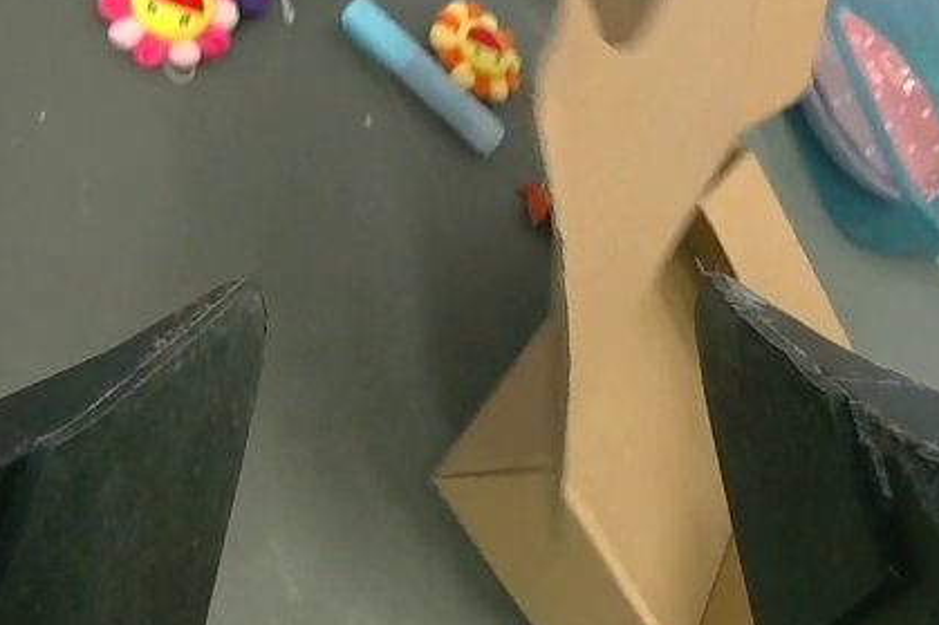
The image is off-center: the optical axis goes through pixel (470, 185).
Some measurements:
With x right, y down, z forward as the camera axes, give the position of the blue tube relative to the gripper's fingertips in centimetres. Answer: (-4.9, -10.0, 35.1)
